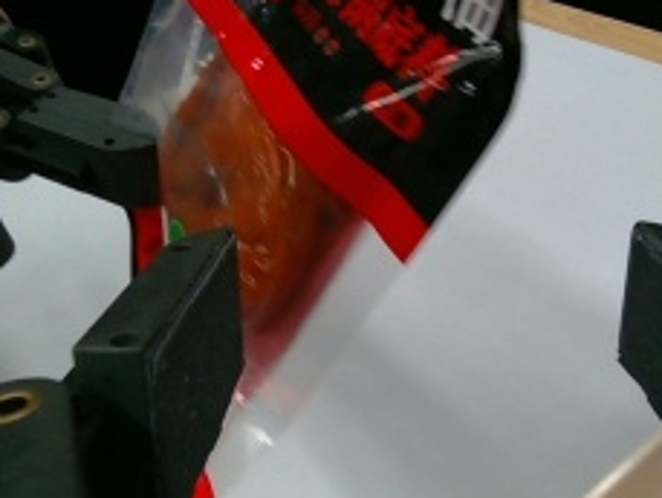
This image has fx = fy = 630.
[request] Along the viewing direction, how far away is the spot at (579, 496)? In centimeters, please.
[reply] around 23.9 cm
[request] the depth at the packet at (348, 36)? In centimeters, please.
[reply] around 11.8 cm
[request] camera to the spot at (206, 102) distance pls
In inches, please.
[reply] around 5.9 in
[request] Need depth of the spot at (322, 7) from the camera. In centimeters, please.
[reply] around 12.2 cm
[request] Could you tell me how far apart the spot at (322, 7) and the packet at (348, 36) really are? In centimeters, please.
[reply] around 1.0 cm
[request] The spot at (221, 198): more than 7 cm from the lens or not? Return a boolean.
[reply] true
